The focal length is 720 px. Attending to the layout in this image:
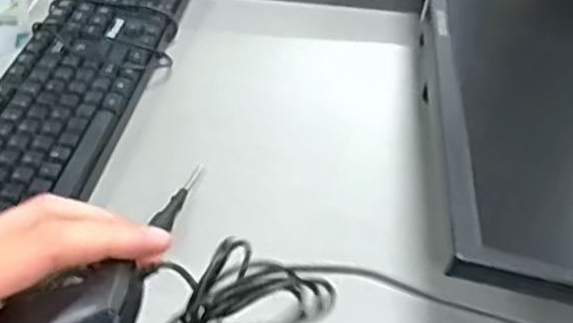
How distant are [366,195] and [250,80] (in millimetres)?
176

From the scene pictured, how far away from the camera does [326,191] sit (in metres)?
0.607

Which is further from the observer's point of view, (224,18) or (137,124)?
(224,18)

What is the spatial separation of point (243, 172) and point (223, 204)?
44mm

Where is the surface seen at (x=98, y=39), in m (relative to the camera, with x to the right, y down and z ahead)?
(-0.184, -0.119, 0.693)

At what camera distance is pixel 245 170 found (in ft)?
2.018

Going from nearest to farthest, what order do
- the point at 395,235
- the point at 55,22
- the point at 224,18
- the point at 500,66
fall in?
the point at 395,235 → the point at 55,22 → the point at 224,18 → the point at 500,66

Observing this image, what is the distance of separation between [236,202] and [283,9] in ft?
0.979

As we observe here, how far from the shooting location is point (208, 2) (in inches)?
31.68

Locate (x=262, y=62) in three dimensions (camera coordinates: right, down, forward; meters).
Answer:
(-0.024, -0.100, 0.726)

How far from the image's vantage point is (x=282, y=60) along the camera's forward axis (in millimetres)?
733

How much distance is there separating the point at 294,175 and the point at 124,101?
6.40 inches

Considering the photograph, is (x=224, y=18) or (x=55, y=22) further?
(x=224, y=18)

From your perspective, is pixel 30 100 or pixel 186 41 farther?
pixel 186 41

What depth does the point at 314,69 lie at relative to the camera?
0.728 metres

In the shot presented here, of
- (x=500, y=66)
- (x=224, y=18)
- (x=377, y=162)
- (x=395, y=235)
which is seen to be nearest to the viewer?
(x=395, y=235)

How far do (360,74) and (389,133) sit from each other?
0.286ft

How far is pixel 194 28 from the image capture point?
2.500ft

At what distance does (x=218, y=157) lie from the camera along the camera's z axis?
62.0 centimetres

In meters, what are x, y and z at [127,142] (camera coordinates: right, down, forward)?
(-0.139, -0.016, 0.625)

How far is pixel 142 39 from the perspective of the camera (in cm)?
70.1

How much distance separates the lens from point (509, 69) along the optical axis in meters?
1.163

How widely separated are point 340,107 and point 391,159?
0.081 meters
